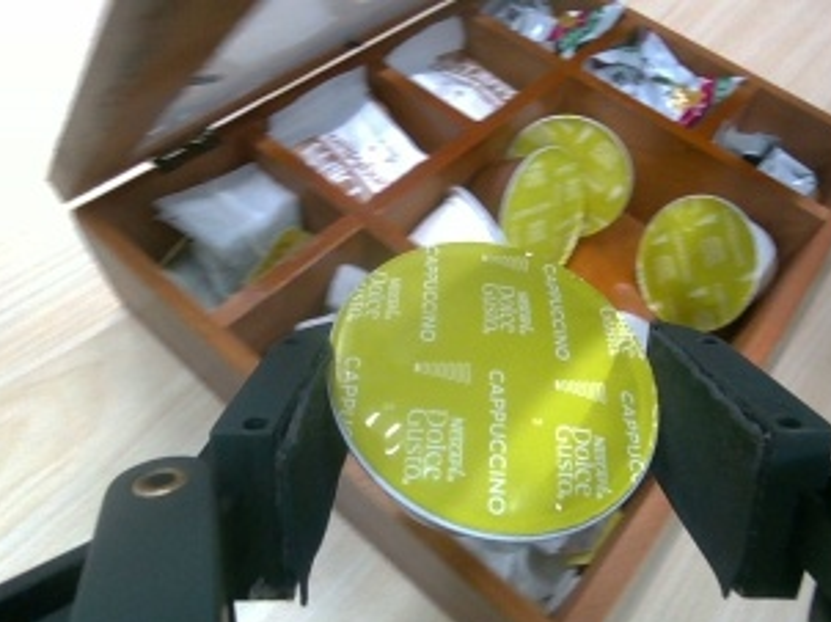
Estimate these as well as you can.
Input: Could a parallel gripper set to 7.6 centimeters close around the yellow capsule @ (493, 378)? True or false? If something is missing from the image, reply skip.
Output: True
